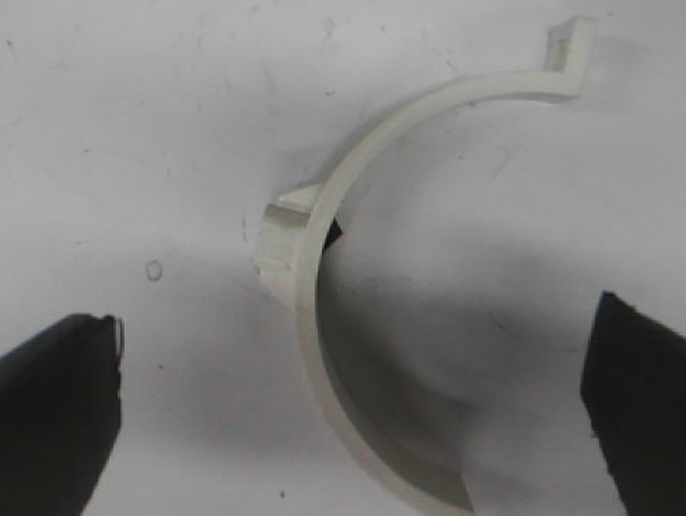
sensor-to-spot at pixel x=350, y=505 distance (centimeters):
20.4
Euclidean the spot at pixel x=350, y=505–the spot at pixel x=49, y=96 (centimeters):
14.3
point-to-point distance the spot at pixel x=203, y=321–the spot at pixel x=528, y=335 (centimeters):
9.3
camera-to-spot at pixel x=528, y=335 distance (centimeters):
19.9
